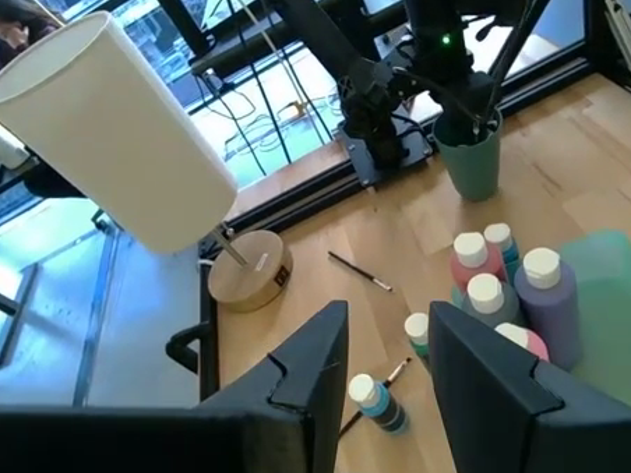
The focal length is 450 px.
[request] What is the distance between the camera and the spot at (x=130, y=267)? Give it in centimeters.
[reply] ~256.2 cm
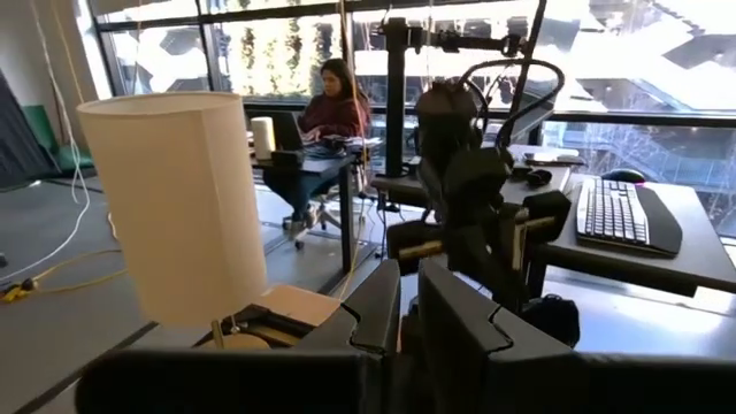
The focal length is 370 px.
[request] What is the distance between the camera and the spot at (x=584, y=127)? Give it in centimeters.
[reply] ~275.8 cm
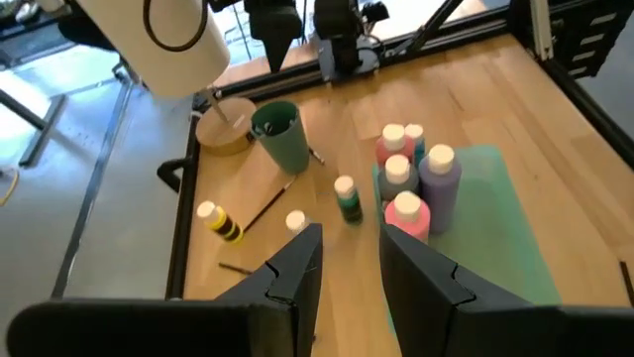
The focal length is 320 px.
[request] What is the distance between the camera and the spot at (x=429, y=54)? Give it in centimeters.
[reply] ~69.8 cm
